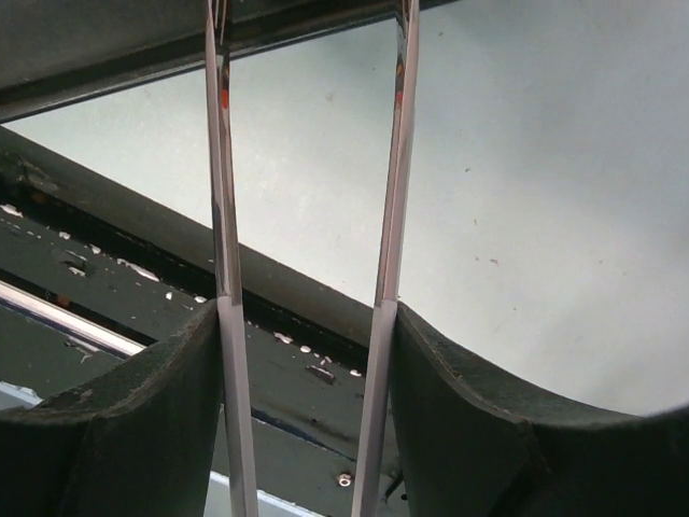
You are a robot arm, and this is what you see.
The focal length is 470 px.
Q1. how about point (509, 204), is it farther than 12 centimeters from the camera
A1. yes

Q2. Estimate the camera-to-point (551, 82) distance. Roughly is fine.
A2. 21 centimeters

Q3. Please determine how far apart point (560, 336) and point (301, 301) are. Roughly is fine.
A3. 15 centimeters

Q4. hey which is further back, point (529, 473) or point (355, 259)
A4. point (355, 259)

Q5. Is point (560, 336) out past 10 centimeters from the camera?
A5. yes

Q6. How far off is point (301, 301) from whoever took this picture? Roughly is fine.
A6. 26 centimeters

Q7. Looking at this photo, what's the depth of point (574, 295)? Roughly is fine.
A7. 25 centimeters

